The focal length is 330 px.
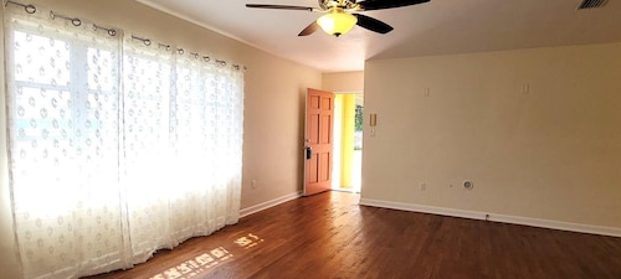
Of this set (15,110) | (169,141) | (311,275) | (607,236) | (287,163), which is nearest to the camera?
(15,110)

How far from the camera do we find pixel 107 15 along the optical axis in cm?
282

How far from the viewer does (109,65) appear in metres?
2.75

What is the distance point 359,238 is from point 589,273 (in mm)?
2118

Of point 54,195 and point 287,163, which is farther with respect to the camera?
point 287,163

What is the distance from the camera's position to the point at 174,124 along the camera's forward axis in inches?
132

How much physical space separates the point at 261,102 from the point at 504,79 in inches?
135

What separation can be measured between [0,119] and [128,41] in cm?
111

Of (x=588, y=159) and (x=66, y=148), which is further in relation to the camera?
(x=588, y=159)

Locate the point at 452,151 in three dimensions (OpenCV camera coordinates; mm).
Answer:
(2107, 189, 4817)

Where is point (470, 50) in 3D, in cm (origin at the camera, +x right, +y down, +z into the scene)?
(220, -123, 452)

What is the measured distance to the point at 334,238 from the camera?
3.71 metres

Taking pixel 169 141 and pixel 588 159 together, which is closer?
pixel 169 141

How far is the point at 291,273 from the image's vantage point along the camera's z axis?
2784 millimetres

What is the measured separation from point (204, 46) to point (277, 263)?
251 cm

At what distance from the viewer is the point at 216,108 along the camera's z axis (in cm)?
385

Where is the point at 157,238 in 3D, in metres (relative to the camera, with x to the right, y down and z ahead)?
(-1.49, 0.97, 3.17)

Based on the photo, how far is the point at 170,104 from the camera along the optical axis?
3.30m

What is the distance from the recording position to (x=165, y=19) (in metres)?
3.33

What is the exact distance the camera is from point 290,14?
10.7 ft

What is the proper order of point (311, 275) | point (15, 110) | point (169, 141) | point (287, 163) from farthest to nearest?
point (287, 163) → point (169, 141) → point (311, 275) → point (15, 110)

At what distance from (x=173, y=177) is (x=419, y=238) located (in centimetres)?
280

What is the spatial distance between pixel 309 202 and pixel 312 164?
0.82m
